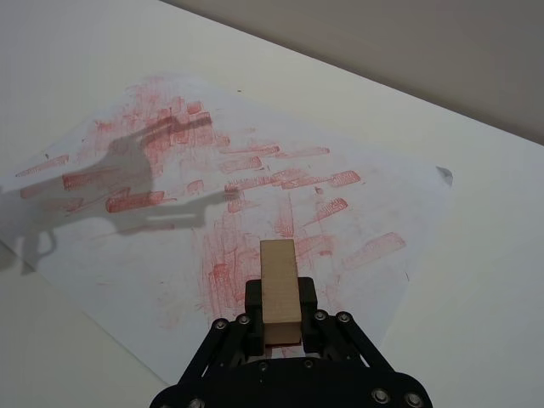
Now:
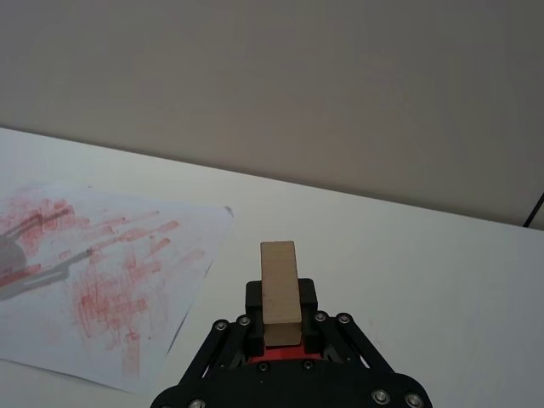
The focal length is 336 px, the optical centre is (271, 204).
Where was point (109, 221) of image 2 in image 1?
[257, 148]
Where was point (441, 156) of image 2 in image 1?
out of view
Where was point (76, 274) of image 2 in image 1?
[208, 222]
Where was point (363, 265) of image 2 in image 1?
out of view
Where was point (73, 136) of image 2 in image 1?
[217, 15]
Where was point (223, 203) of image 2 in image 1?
[433, 159]
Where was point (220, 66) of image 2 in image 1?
out of view
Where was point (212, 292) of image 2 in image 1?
[418, 323]
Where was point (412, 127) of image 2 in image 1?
out of view
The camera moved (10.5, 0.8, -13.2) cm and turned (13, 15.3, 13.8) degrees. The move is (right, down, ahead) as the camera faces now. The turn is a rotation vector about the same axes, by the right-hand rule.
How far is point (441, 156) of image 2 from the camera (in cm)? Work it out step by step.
Match in image 1: out of view, so can't triangulate
Depth by eye ≈ 34.4 cm
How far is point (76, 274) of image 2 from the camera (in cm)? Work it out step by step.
Match in image 1: (208, 222)
Lens distortion: small
Without the rotation = (208, 222) rotated by (-13, -15.3, -13.8) degrees = (120, 335)
Disparity in y = 335 - 274 = 61 px
Pixels from centre = 335 - 204 = 131 px
Depth = (focal length × move down - pixels from centre × move ahead) / disparity = (336 × 0.8 - 131 × (-13.2)) / 61 = (268.8 - (-1729.2)) / 61 = 1998 / 61 = 32.8 cm
